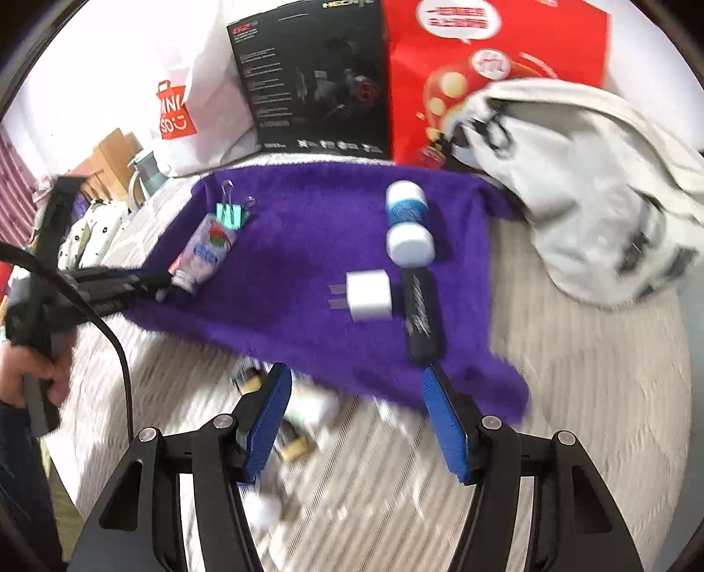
Operator: What's the camera-distance offset of point (248,80) beyond point (277,386)?
A. 16.3 cm B. 26.4 cm
Robot: A
Operator: What's the camera-distance offset of point (424,295) beyond point (375,441)?
A. 0.8 cm B. 3.5 cm C. 2.2 cm D. 1.3 cm
Robot: B
Operator: What's the camera-distance offset of point (473,214) beyond point (516,186)?
A. 5.0 cm B. 17.9 cm C. 9.4 cm
Robot: A
